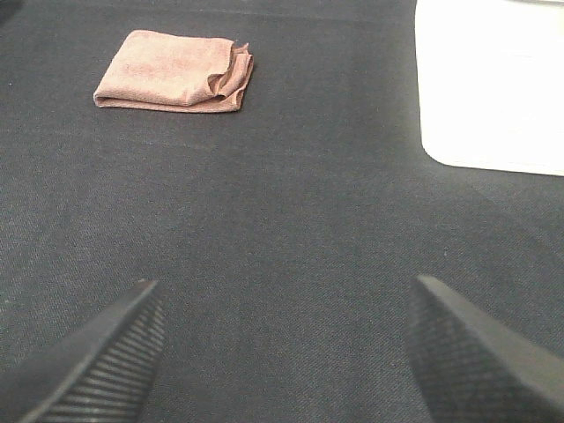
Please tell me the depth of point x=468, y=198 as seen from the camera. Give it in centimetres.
44.5
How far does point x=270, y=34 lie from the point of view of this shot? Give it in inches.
25.3
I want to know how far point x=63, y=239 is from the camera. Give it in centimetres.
42.7
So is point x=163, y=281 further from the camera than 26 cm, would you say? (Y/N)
Y
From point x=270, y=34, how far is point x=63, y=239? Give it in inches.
15.7
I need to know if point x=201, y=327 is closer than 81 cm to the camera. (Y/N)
Y
